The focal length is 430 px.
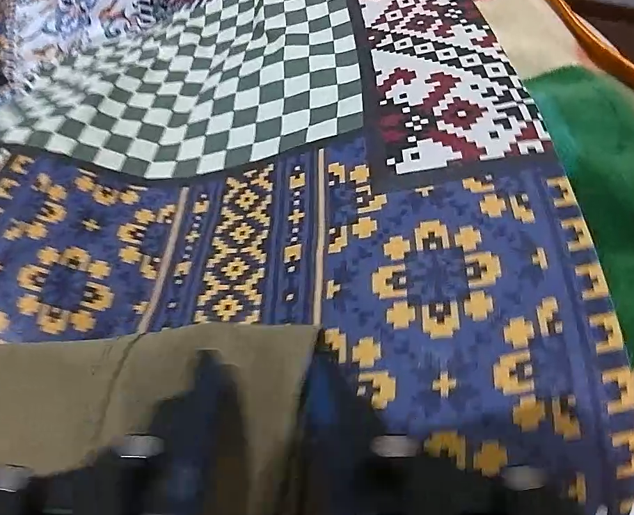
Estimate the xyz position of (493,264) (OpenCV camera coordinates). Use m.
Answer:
(0.058, 0.002, 0.132)

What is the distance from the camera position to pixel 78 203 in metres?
0.19

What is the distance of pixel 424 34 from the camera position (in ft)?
0.67

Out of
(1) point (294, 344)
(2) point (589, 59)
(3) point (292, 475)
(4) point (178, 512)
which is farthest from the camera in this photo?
(2) point (589, 59)

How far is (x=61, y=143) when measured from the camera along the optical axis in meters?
0.20

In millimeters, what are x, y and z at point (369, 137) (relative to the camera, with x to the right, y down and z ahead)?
(23, -51, 181)

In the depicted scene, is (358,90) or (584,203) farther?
(358,90)

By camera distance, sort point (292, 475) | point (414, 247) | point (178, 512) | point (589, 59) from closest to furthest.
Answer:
1. point (178, 512)
2. point (292, 475)
3. point (414, 247)
4. point (589, 59)

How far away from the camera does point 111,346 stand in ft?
0.37

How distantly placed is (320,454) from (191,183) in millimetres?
165

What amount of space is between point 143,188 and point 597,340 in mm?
209

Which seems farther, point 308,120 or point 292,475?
point 308,120

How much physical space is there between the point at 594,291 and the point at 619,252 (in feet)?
0.09

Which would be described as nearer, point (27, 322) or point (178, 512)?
point (178, 512)

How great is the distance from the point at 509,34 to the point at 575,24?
0.05m

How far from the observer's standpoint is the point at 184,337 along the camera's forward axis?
0.12m

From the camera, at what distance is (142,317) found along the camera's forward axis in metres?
0.17

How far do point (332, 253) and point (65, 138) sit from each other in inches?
6.44

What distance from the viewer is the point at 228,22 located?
28.0 centimetres

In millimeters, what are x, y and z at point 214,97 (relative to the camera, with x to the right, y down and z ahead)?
(-59, -96, 240)

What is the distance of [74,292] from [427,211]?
0.15 m

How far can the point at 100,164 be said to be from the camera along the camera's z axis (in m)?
0.20

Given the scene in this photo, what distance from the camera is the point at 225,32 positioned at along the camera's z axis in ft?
0.90
